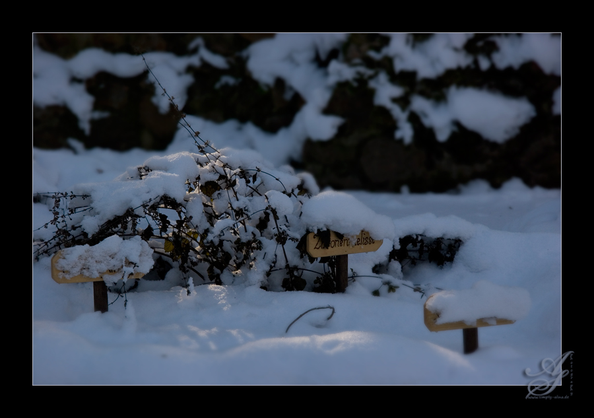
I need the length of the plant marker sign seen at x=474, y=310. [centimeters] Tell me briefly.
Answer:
Roughly 22.0 centimeters at its longest.
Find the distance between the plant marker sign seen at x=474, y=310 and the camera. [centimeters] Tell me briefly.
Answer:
Close to 112.8 centimeters.
